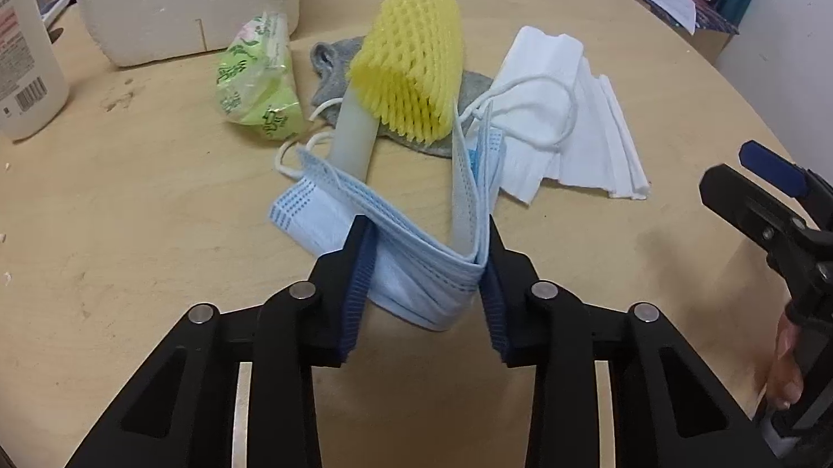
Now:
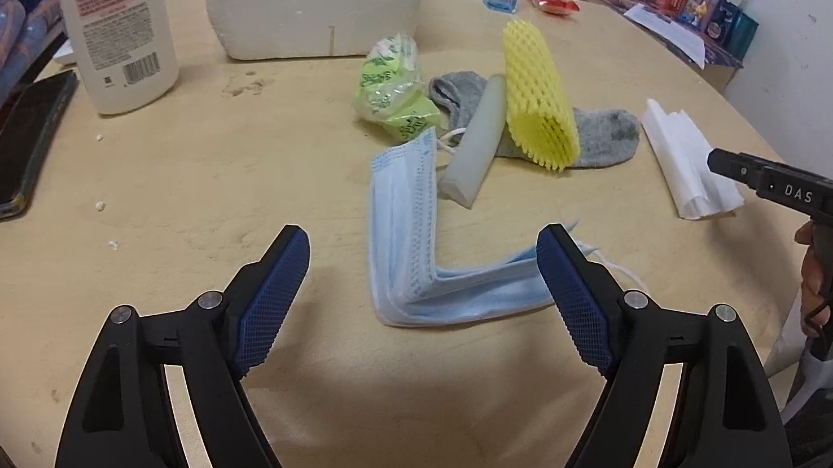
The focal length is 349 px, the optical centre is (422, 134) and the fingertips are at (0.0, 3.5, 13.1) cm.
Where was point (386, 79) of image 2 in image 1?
[240, 71]
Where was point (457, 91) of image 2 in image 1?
[337, 56]
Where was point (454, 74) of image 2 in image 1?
[347, 41]
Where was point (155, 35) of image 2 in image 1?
[35, 61]
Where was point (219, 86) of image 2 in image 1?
[99, 101]
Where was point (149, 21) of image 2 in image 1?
[27, 49]
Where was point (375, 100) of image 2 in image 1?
[226, 99]
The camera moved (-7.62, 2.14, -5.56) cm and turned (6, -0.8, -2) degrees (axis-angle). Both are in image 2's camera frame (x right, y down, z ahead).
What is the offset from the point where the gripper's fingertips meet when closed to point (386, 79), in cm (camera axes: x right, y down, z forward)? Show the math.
Match in image 1: (240, 71)
Lens distortion: too large to triangulate
Depth ≈ 20.6 cm
Right of the camera = (x − centre x) × depth / focal length = (386 − 422) × 20.6 / 349 = -2.1 cm
Down from the camera = (y − centre y) × depth / focal length = (79 − 134) × 20.6 / 349 = -3.2 cm
Offset = (right, down, depth) − fingertips = (-2.1, -3.2, 20.6) − (0.0, 3.5, 13.1) = (-2.1, -6.7, 7.5) cm
Between the fingers? no
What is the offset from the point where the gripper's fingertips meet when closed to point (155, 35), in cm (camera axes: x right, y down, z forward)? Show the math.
Match in image 1: (35, 61)
Lens distortion: too large to triangulate
Depth ≈ 17.9 cm
Right of the camera ≈ -18.2 cm
Down from the camera ≈ -6.8 cm
Offset = (right, down, depth) − fingertips = (-18.2, -6.8, 17.9) − (0.0, 3.5, 13.1) = (-18.2, -10.3, 4.8) cm
Between the fingers? no
